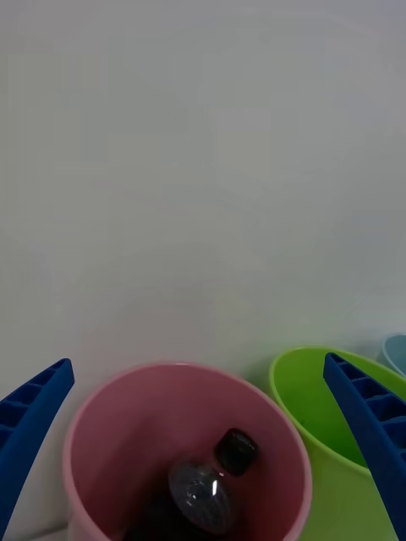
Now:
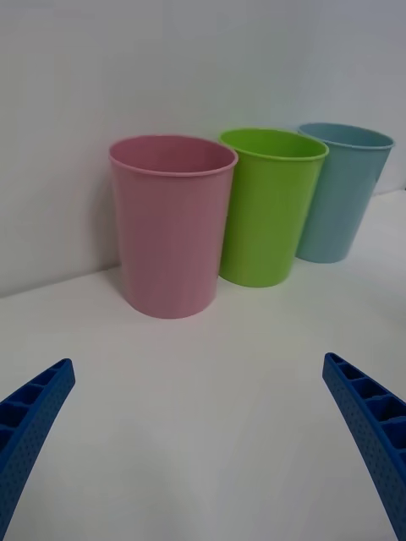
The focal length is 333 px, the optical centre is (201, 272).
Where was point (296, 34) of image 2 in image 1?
[391, 234]
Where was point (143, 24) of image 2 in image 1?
[177, 217]
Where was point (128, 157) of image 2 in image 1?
[115, 407]
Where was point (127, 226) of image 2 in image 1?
out of view
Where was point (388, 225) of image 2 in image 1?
out of view
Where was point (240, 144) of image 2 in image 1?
[295, 370]
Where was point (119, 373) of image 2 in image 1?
out of view
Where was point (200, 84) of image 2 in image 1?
[250, 292]
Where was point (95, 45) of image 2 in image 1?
[94, 242]
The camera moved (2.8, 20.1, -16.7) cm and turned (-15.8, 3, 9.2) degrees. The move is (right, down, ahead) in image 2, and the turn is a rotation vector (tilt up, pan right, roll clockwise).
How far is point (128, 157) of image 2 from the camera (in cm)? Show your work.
Same point in image 1: (115, 407)
Lens distortion: small
With the camera's turn undone = (115, 407) rotated by (15.8, -3, -9.2) degrees = (118, 322)
Disparity in y = 322 - 157 = 165 px
Pixels from centre = 322 - 272 = 50 px
Depth = (focal length * move down - pixels from centre * move ahead) / disparity = (333 * 20.1 - 50 * (-16.7)) / 165 = (6693.3 - (-835)) / 165 = 7528.3 / 165 = 45.6 cm
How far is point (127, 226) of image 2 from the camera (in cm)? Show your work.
Same point in image 1: out of view, so can't triangulate
Depth ≈ 42.1 cm
